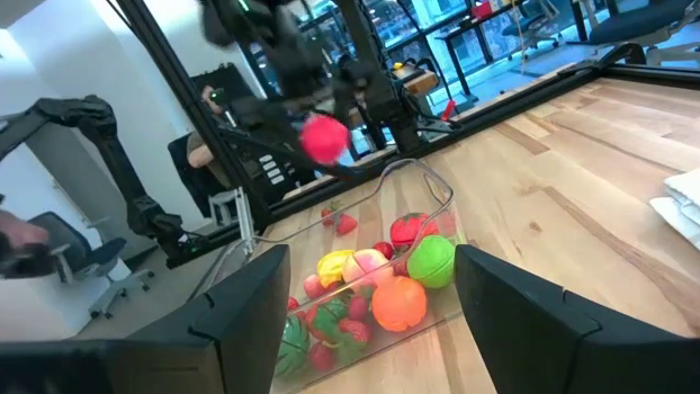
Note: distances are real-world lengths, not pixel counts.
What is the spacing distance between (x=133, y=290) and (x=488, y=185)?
14.835ft

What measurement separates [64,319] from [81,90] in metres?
2.29

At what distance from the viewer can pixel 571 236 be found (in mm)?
351

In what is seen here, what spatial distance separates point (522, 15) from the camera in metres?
3.42

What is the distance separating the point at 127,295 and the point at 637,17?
16.508 ft

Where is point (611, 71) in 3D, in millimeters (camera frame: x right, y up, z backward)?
(465, 223, -649)

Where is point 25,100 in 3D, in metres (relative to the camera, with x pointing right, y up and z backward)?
(-3.130, 0.927, -3.468)

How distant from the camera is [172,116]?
375.4 centimetres

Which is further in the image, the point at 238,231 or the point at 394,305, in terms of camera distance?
the point at 238,231

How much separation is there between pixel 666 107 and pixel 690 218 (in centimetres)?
27.6

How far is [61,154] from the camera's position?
393.3 cm

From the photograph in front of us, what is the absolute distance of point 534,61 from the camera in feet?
11.21

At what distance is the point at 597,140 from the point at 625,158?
0.07 m

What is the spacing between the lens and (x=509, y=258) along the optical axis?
1.198 ft

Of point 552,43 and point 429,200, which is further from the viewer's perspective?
point 552,43

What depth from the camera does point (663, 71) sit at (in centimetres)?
54.1

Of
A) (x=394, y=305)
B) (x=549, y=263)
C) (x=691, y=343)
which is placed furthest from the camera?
(x=549, y=263)

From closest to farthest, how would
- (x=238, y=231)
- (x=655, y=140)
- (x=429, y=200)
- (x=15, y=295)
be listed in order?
1. (x=655, y=140)
2. (x=429, y=200)
3. (x=238, y=231)
4. (x=15, y=295)

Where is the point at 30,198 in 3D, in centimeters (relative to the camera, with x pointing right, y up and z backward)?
(-328.6, -1.8, -370.2)

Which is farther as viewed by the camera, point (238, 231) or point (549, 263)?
point (238, 231)

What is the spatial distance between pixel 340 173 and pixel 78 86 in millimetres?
4095

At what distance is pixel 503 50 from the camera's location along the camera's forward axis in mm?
3515

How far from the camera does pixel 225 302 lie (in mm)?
69
